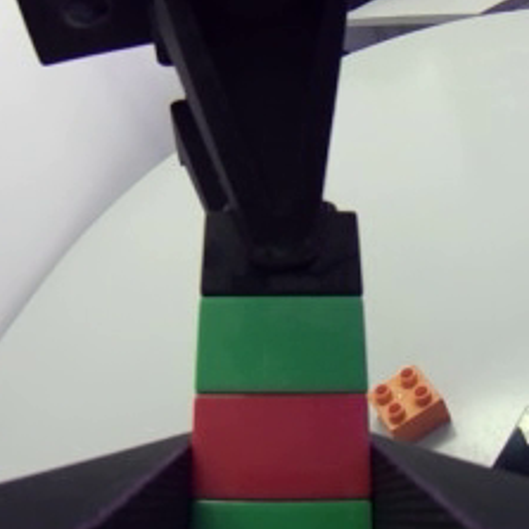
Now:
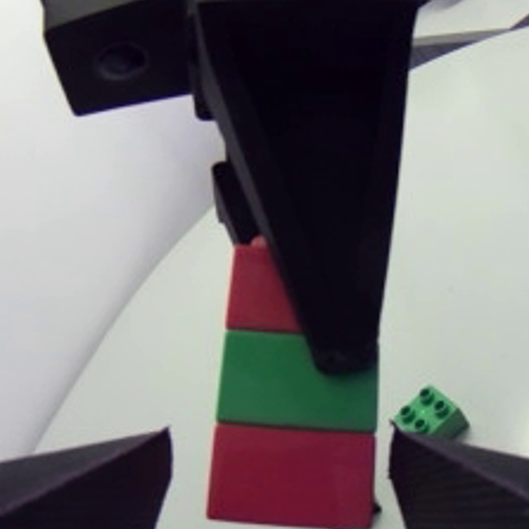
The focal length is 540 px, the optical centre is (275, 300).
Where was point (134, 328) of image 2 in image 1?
[71, 282]
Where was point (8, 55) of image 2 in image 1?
out of view
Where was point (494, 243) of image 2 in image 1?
[448, 207]
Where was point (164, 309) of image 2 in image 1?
[103, 263]
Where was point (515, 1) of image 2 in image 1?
out of view
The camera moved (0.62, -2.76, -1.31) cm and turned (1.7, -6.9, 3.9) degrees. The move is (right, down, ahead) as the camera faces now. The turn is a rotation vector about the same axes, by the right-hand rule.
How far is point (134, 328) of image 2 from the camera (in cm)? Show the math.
Match in image 1: (71, 282)
Lens distortion: too large to triangulate
Depth ≈ 73.9 cm
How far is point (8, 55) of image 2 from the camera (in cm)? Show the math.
Match in image 1: out of view, so can't triangulate
Depth ≈ 74.8 cm
